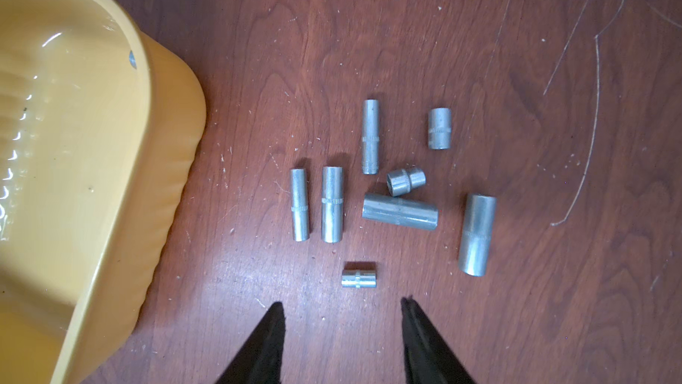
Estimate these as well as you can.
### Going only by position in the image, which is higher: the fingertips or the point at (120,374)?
the fingertips

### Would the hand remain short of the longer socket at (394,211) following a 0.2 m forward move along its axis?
no

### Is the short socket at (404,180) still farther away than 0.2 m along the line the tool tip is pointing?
no

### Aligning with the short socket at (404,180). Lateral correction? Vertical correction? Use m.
right: 0.034, up: 0.015

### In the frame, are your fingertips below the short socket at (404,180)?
yes

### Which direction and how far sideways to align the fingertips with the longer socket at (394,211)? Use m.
right: 0.027

